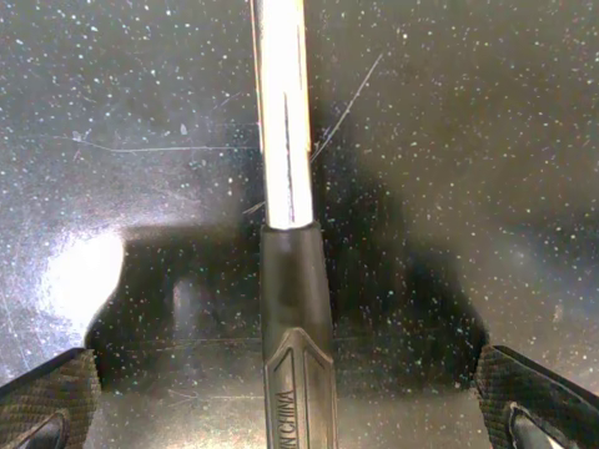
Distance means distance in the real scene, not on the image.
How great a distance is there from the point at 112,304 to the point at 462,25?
9.9 cm

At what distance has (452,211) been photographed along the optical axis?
0.09m

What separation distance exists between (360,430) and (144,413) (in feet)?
0.17

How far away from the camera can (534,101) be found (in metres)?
0.09

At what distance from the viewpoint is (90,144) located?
8.9 centimetres

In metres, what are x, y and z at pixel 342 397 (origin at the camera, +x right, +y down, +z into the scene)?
(0.010, 0.042, 0.098)

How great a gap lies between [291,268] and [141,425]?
0.188 feet

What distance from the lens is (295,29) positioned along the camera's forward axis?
0.08m

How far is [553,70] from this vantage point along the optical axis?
0.291 feet

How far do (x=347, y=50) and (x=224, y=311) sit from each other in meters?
0.06

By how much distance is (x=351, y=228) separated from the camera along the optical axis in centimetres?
9.3

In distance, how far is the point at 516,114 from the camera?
0.295 ft

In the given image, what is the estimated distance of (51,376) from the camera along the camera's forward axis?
78mm

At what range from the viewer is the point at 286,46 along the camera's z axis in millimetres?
84

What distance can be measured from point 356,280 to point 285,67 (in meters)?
0.05

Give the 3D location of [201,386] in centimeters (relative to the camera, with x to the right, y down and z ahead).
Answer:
(-2.4, 3.9, 9.7)

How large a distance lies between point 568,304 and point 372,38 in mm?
76

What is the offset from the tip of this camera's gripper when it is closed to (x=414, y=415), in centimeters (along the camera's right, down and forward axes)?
(3.1, 1.5, 0.0)

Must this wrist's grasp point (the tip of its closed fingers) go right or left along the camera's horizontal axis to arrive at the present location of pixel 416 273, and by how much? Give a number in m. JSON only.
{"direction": "right", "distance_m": 0.029}

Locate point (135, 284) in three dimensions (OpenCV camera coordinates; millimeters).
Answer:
(-38, 14, 93)

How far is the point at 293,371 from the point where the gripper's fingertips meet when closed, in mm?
16
